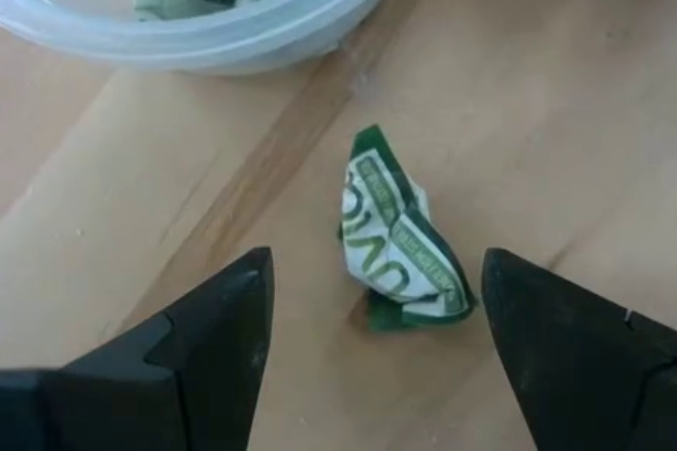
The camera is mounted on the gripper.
Input: What's the grasp width for the crumpled green-and-white packet?
Output: about 22 mm
Input: distance from camera to the crumpled green-and-white packet?
Output: about 119 mm
Input: wondering how long the crumpled green-and-white packet is
Output: about 46 mm
